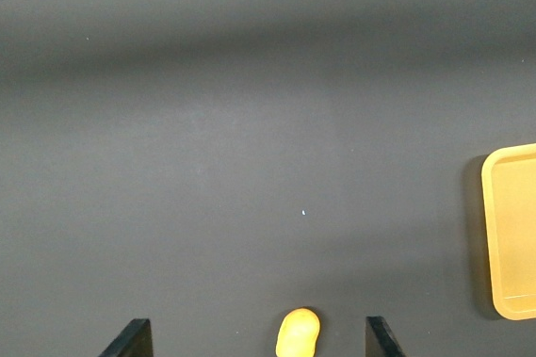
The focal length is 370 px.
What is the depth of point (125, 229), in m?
0.57
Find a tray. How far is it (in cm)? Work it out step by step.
Position in the image: (531, 181)
Opposite edges: (531, 144), (531, 317)
Size in pixels = 317 - 144 = 173 px
True size: about 26.7 cm
Depth = focal length * true size / size in pixels = 370 * 26.7 / 173 = 57.1 cm
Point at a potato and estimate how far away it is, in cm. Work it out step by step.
Position in the image: (300, 329)
Opposite edges: (278, 334), (315, 342)
Size in pixels = sqrt((315 - 278)^2 + (342 - 334)^2) = 38 px
True size: about 5.8 cm
Depth = focal length * true size / size in pixels = 370 * 5.8 / 38 = 56.5 cm
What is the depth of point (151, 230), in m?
0.57
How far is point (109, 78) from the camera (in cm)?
55.3
